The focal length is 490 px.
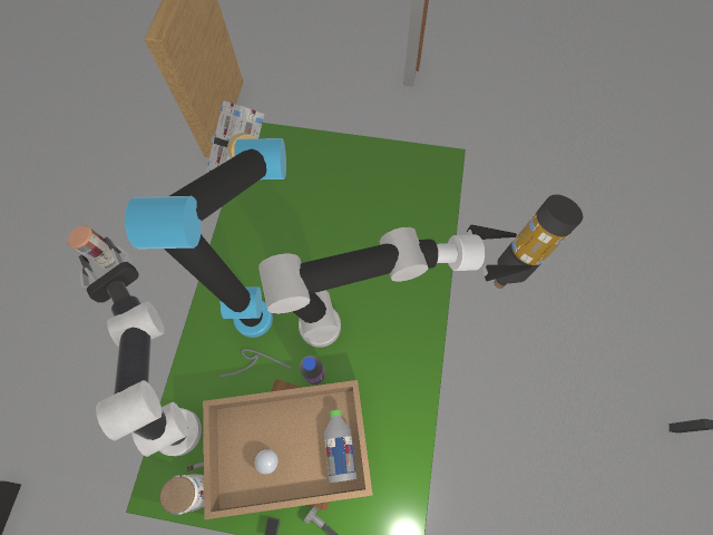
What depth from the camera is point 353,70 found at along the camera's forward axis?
2.779 m

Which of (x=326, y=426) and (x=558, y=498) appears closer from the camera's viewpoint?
(x=326, y=426)

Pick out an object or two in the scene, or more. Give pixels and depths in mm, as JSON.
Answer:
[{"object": "can", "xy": [91, 246], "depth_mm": 1230}, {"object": "jar", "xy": [183, 494], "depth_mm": 1051}, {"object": "bottle", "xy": [312, 370], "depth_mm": 1159}]

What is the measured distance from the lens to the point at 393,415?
123.7 centimetres

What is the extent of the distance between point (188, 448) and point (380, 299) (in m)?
0.616

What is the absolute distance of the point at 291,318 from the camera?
1.338 metres

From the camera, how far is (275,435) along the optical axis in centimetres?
122.0

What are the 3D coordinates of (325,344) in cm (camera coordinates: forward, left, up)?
(128.9, 8.1, -20.5)

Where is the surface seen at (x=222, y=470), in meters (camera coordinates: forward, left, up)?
(1.191, 0.329, -0.498)

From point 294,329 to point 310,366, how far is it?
0.203 m

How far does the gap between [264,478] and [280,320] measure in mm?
399

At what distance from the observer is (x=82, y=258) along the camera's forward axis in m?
1.256

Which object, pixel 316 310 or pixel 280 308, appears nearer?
pixel 280 308

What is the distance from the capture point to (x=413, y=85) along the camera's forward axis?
273.3cm

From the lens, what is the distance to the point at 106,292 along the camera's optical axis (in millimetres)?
1203

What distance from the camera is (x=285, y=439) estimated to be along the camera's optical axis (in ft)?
3.990

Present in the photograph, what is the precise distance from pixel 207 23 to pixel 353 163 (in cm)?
123.0

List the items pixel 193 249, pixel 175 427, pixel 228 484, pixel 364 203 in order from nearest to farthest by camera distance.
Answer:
pixel 193 249, pixel 175 427, pixel 228 484, pixel 364 203
